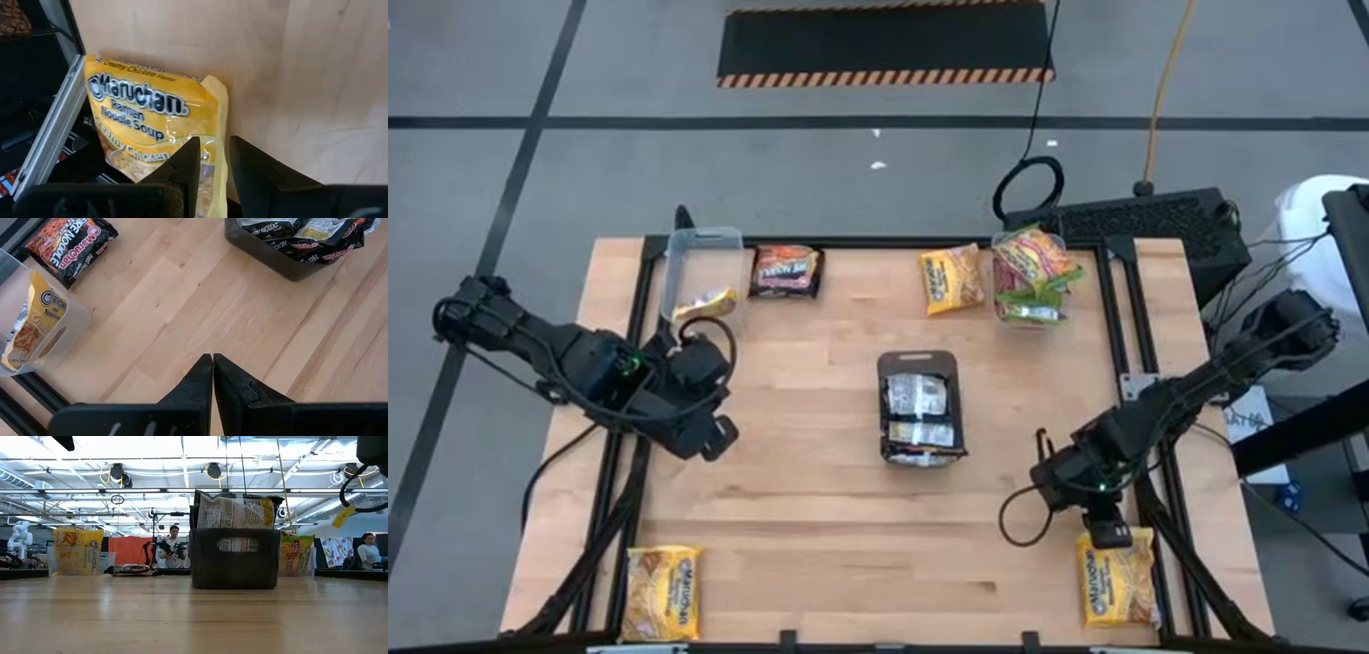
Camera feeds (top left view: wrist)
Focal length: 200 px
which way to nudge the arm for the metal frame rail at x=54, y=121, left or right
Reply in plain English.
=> left
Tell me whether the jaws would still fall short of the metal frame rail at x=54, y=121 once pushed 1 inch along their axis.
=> Yes.
